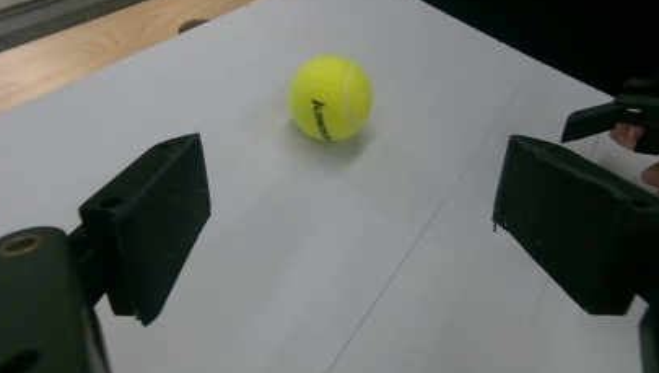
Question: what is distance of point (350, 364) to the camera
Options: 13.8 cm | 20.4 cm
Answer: 20.4 cm

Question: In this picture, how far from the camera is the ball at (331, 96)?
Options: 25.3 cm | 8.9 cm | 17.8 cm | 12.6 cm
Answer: 25.3 cm

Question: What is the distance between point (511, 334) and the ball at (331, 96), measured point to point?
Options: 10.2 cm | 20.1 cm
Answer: 20.1 cm

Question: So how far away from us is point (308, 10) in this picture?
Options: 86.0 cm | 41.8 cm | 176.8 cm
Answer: 41.8 cm

